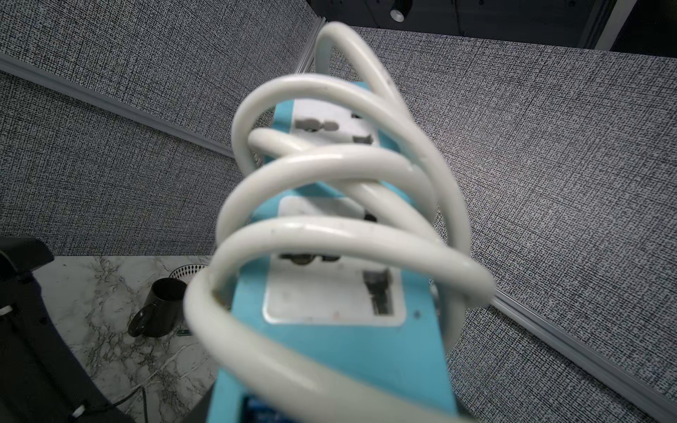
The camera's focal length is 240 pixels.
Say how much deeper the spot at x=145, y=379 sits than the spot at x=560, y=342.
A: 6.6 inches
B: 11.0 inches
C: 2.3 inches
D: 3.9 inches
Answer: D: 3.9 inches
Say how much deeper the spot at x=202, y=43 sits than the spot at x=288, y=325.
A: 38.9 inches
B: 25.1 inches
C: 60.3 inches
Answer: B: 25.1 inches
Say how much deeper the spot at x=93, y=244 sits than the spot at x=529, y=75.
A: 25.9 inches
B: 4.9 inches
C: 14.9 inches
D: 8.5 inches
Answer: D: 8.5 inches
Say how much deeper the spot at x=505, y=87 sits than the power strip @ x=340, y=348.
A: 2.0 inches
B: 8.8 inches
C: 18.5 inches
D: 4.2 inches
Answer: C: 18.5 inches
